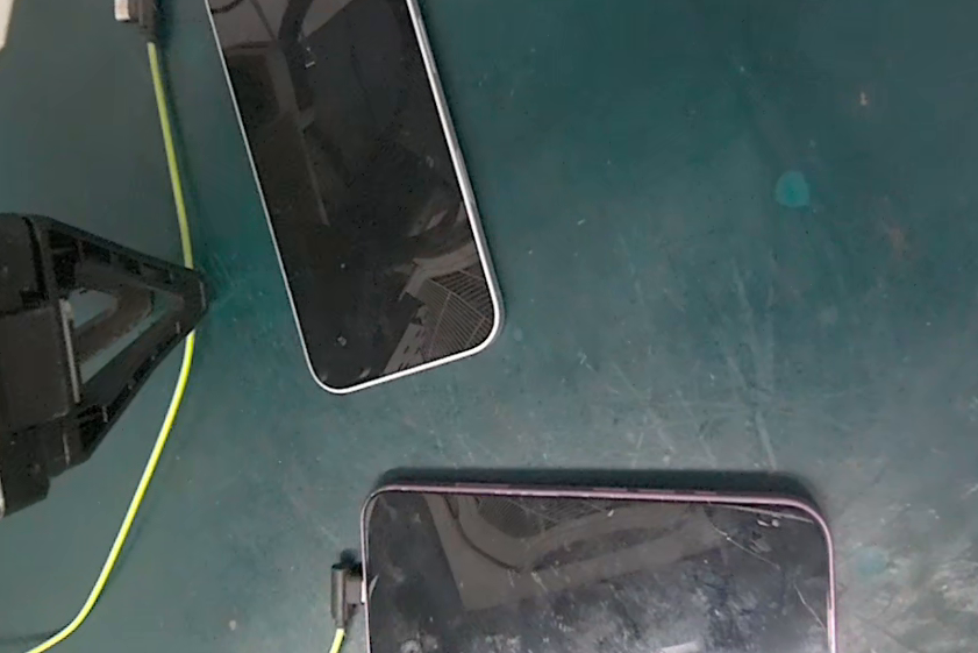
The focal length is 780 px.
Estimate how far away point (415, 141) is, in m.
0.260
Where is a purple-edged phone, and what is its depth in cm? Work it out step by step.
Location: (630, 612)
Edges: (366, 605), (833, 626)
Apparent size = √((833 - 366)² + (626 - 605)²) = 467 px
Actual size ≈ 14.8 cm
Depth = focal length · actual size / apparent size = 780 · 14.8 / 467 = 24.7 cm
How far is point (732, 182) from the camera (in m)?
0.234
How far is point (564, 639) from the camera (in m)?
0.255
